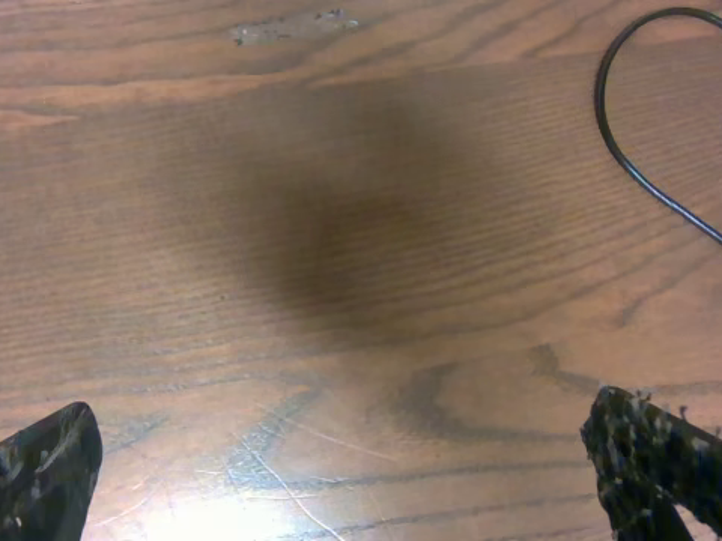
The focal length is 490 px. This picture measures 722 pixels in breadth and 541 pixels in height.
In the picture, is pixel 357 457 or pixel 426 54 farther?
pixel 426 54

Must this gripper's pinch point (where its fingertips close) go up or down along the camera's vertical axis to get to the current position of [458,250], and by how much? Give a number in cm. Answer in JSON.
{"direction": "up", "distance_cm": 4.6}

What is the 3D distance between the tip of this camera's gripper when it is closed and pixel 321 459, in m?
0.170

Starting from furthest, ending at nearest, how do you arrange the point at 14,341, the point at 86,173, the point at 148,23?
the point at 148,23, the point at 86,173, the point at 14,341

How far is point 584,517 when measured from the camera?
262 mm

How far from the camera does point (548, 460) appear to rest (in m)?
0.267

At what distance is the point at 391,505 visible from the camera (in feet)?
0.826

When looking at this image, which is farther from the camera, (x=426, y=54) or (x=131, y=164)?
(x=426, y=54)

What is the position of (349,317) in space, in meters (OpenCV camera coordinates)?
(-0.007, 0.026, 0.271)

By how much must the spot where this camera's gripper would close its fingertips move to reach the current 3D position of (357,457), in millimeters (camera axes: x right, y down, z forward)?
(4, 63, 160)

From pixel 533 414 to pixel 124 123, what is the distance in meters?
0.287

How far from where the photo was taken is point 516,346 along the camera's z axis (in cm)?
27.9

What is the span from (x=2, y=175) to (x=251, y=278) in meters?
0.156

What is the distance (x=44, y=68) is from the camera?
0.282 m

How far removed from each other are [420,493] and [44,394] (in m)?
0.202

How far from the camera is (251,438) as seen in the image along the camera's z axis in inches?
9.85

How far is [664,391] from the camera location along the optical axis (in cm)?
28.4

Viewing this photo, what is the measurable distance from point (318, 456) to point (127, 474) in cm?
9.7

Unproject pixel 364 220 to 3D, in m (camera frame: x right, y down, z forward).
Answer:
(0.002, -0.029, 0.285)

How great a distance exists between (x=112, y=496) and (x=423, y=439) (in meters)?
0.161

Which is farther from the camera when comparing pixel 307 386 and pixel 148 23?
pixel 148 23

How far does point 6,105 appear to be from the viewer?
27.4cm

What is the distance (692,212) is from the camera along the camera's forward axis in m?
0.312

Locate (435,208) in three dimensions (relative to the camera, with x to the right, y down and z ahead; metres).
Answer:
(0.043, -0.037, 0.292)

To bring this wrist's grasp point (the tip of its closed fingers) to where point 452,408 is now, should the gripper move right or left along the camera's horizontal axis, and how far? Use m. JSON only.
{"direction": "right", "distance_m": 0.055}

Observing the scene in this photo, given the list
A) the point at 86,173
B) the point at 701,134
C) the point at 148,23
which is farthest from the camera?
the point at 701,134

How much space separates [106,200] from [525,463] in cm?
27.3
